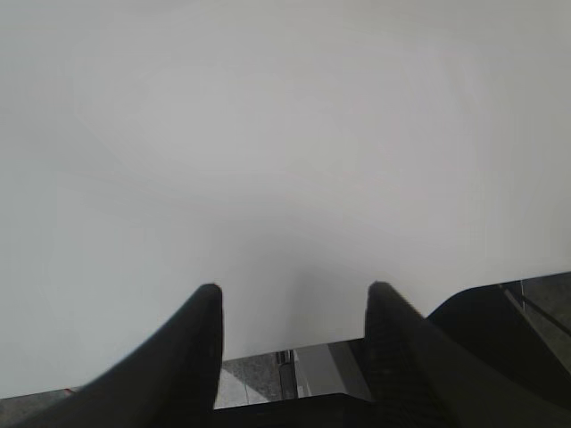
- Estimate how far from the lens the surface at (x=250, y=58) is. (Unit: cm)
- Its depth is about 31.9 centimeters.
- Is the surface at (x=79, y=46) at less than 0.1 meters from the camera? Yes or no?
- No.
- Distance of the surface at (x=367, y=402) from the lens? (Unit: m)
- That's 0.333 meters.
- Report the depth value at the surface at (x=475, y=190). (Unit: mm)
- The camera is 333 millimeters from the surface at (x=475, y=190).
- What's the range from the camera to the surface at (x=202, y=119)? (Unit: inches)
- The surface at (x=202, y=119) sits about 12.6 inches away.
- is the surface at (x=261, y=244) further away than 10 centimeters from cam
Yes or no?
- Yes.
